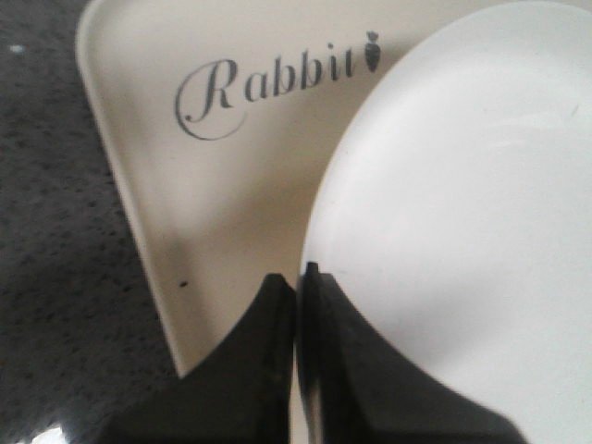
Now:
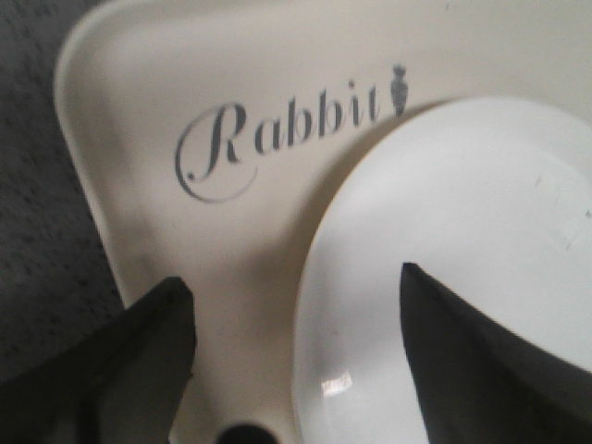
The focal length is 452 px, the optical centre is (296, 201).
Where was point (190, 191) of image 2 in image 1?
[187, 129]
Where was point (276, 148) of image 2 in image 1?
[263, 97]
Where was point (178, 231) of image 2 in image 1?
[177, 163]
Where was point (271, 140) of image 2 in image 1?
[259, 90]
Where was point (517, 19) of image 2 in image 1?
out of view
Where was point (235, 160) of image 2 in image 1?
[227, 105]
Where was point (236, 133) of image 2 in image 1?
[228, 83]
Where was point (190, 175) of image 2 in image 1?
[187, 117]
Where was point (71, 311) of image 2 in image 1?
[87, 224]
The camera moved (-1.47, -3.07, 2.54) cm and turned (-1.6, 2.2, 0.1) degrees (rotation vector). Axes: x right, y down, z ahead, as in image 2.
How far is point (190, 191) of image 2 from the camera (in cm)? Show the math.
In image 1: (187, 129)
Lens distortion: small
Without the rotation = (187, 129) rotated by (1.6, -2.2, -0.1) degrees = (168, 115)
Disparity in y = 115 - 191 = -76 px
Pixels from centre = 115 - 201 = -86 px
Depth = (focal length * move down - pixels from centre * move ahead) / disparity = (452 * (-3.07) - (-86) * 2.54) / (-76) = (-1387.64 - (-218.44)) / (-76) = -1169.2 / (-76) = 15.4 cm
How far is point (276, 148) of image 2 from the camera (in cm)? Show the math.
In image 1: (263, 97)
Lens distortion: small
Without the rotation = (263, 97) rotated by (1.6, -2.2, -0.1) degrees = (245, 83)
Disparity in y = 83 - 148 = -65 px
Pixels from centre = 83 - 201 = -118 px
Depth = (focal length * move down - pixels from centre * move ahead) / disparity = (452 * (-3.07) - (-118) * 2.54) / (-65) = (-1387.64 - (-299.72)) / (-65) = -1087.92 / (-65) = 16.7 cm
